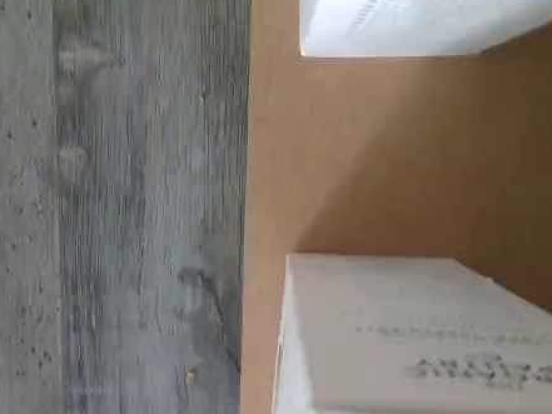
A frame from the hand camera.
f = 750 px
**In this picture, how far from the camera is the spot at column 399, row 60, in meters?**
0.287 meters

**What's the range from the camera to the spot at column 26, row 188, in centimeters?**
36.1 centimeters

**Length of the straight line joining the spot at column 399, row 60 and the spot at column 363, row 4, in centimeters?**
12.1 centimeters

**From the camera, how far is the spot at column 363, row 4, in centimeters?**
16.9 centimeters

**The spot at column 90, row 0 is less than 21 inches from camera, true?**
yes

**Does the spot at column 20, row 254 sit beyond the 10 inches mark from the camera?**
yes

